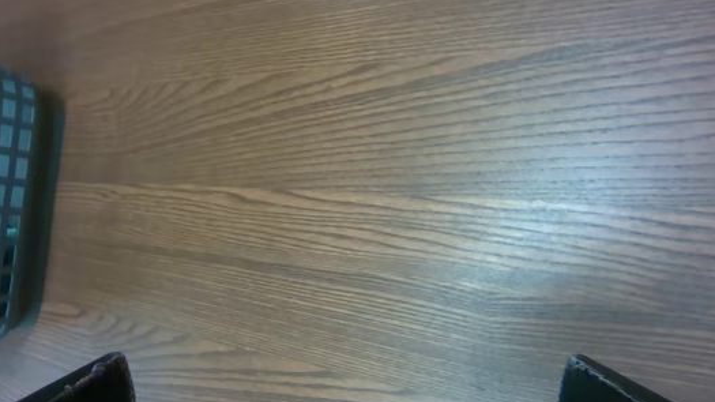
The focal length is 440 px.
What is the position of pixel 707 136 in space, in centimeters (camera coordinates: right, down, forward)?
(23.3, -4.2, 30.1)

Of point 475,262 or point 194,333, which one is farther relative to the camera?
point 194,333

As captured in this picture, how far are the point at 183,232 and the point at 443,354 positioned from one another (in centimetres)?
30.9

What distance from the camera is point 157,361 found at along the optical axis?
1.597ft

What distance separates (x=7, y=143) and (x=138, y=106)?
16.4 cm

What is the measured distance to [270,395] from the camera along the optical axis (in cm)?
42.0

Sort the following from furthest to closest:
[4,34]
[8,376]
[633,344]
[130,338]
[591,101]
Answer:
[4,34], [8,376], [130,338], [591,101], [633,344]

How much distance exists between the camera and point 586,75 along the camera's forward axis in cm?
33.5

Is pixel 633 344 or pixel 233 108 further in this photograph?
pixel 233 108

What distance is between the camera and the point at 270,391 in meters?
0.42

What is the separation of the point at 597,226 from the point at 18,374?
740 millimetres

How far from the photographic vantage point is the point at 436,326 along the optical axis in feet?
1.19

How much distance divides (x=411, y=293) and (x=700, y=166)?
0.725 feet

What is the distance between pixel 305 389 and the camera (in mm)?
405

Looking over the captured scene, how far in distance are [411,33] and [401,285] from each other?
0.727 feet

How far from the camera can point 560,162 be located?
0.34 metres

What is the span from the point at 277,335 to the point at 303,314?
37 millimetres

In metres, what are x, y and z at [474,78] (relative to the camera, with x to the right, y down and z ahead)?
(0.096, -0.101, 0.370)

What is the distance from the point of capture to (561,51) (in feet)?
1.13

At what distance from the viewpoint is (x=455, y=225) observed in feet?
1.19

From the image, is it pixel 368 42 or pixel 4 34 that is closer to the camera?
pixel 368 42

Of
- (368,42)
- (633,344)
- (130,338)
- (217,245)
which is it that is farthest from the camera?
(130,338)

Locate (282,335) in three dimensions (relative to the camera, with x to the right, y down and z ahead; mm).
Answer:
(-72, 131, 421)
